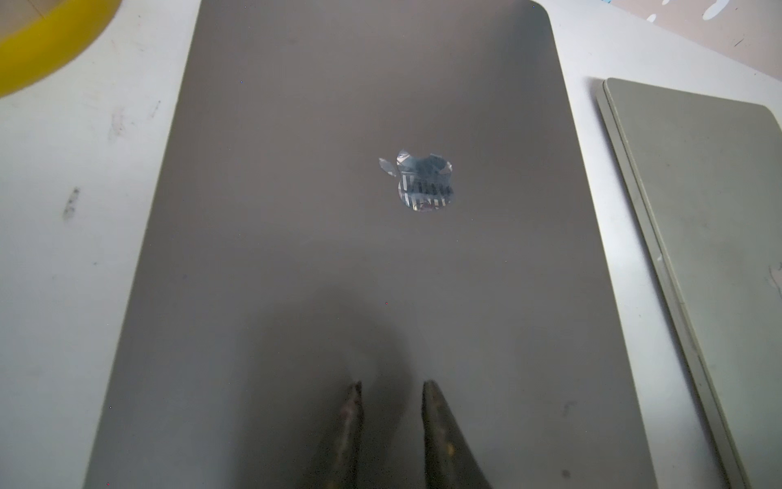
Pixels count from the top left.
how should the end effector move to reach the silver laptop at (697, 211), relative to itself
Report lengths in millimeters.
206 millimetres right, 21 millimetres up, 109 millimetres forward

